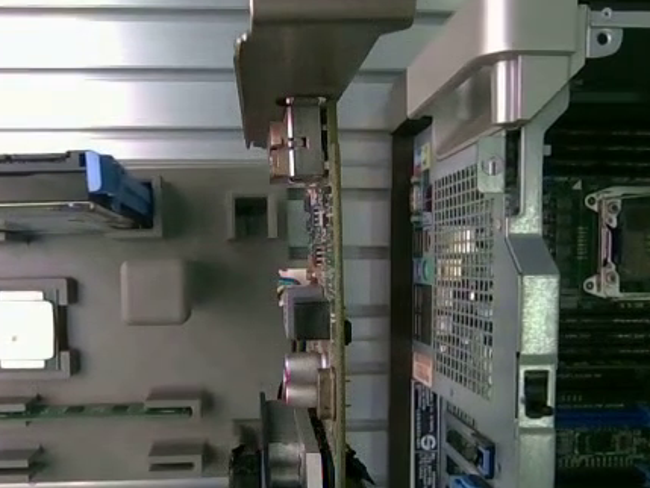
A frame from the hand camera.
| nearest pick (pixel (452, 291), pixel (496, 397)) | pixel (496, 397) |
| distant one of pixel (481, 323), pixel (179, 470) | pixel (179, 470) |
| 3D dist pixel (132, 453) to pixel (496, 397) (m) | 0.24 |
| measured depth of pixel (244, 370) (m) | 0.39 |
| viewer distance to pixel (614, 281) (m) | 0.41 |
| point-to-point distance pixel (452, 291)–pixel (614, 281) (m) | 0.15 |
| d(pixel (481, 323), pixel (244, 370)) (m) | 0.17 |
| range to pixel (132, 453) (m) | 0.38 |
